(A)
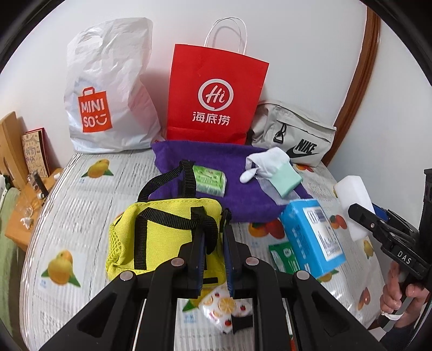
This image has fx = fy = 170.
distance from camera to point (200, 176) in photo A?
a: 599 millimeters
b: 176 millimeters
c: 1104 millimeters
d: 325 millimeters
d

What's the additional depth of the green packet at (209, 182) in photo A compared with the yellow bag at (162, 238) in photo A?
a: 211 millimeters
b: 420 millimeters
a

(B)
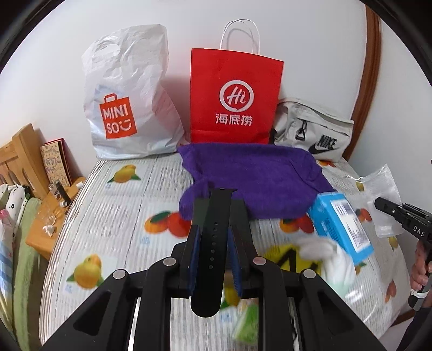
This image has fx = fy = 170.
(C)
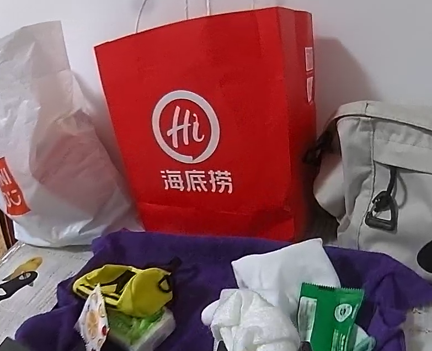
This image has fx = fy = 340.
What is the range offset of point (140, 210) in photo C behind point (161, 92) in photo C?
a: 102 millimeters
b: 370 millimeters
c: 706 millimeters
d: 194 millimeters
a

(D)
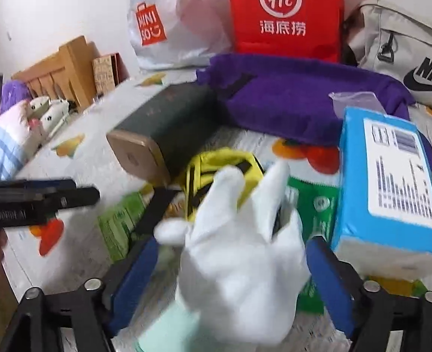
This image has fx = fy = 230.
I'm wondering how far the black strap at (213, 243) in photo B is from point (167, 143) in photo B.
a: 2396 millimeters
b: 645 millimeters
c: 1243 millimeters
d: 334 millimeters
d

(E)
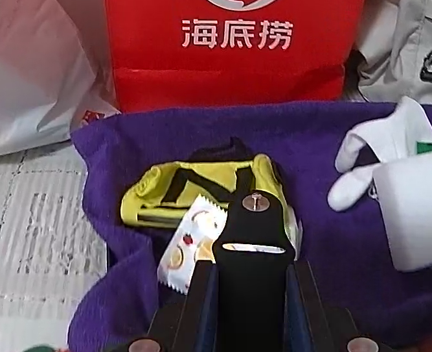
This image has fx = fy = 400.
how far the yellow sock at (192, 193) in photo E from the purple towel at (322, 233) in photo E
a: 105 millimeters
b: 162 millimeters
a

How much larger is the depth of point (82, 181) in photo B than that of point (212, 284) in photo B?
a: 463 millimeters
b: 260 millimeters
a

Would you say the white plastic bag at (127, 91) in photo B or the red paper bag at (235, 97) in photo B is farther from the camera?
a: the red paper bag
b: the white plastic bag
a

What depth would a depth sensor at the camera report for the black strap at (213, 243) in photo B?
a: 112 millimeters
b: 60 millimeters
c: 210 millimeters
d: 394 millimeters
a

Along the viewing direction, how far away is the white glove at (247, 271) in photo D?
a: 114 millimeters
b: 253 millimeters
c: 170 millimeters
a

